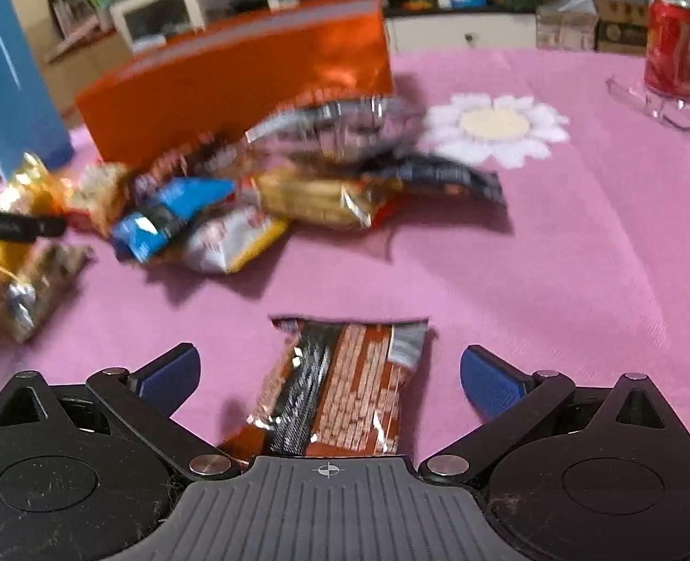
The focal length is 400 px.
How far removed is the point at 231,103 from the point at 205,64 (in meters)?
0.039

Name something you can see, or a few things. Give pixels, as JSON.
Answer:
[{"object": "red can", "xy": [672, 49]}]

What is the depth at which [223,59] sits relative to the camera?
261mm

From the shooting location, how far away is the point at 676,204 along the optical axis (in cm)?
19.8

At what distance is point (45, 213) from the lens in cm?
27.6

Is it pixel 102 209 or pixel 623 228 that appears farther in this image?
pixel 102 209

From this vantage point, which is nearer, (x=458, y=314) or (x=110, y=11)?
(x=458, y=314)

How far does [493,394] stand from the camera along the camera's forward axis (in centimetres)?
10.8

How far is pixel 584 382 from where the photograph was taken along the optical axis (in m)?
0.142

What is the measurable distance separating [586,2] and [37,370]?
178.4 centimetres

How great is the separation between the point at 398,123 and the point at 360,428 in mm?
152

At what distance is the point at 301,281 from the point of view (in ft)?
0.695

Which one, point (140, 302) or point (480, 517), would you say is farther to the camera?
point (140, 302)

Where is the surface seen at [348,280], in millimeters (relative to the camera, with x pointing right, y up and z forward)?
(2, 0, 206)

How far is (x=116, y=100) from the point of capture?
0.928ft

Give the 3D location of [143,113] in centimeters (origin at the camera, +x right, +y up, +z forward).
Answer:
(-17.2, 14.0, 29.4)

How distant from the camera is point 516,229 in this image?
210 millimetres

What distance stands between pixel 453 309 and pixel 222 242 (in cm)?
12.5
